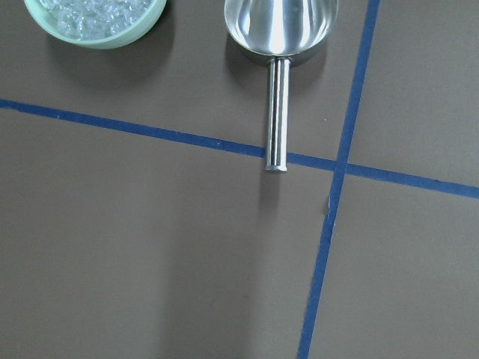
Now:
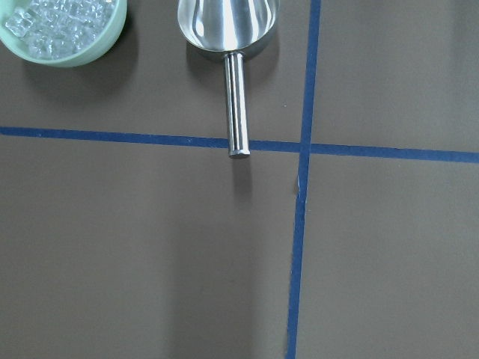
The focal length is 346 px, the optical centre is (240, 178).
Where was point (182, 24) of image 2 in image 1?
[227, 17]
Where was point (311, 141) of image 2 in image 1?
[348, 161]
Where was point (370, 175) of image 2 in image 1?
[406, 205]
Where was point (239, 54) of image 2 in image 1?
[286, 61]
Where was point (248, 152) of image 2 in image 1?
[284, 168]
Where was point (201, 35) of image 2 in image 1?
[246, 32]
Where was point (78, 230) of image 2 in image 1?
[89, 223]
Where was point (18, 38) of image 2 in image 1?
[46, 10]
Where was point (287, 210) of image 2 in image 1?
[313, 230]
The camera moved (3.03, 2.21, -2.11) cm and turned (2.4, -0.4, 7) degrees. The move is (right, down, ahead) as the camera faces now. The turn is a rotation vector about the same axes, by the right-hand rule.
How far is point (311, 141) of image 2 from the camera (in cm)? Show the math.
Same point in image 1: (348, 161)
Lens distortion: small
Corrected for the turn = (348, 161) rotated by (-2.4, 0.4, -7) degrees = (348, 162)
Disparity in x = 348 - 311 = 37 px
Pixels from centre = 348 - 240 = 108 px
Depth = (focal length * move right - pixels from centre * move ahead) / disparity = (346 * 3.03 - 108 * (-2.11)) / 37 = (1048.38 - (-227.88)) / 37 = 1276.26 / 37 = 34.5 cm
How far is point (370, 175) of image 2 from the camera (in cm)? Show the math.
Same point in image 1: (406, 205)
Lens distortion: small
Corrected for the turn = (406, 205) rotated by (-2.4, 0.4, -7) degrees = (412, 199)
Disparity in x = 412 - 370 = 42 px
Pixels from centre = 412 - 240 = 172 px
Depth = (focal length * move right - pixels from centre * move ahead) / disparity = (346 * 3.03 - 172 * (-2.11)) / 42 = (1048.38 - (-362.92)) / 42 = 1411.3 / 42 = 33.6 cm
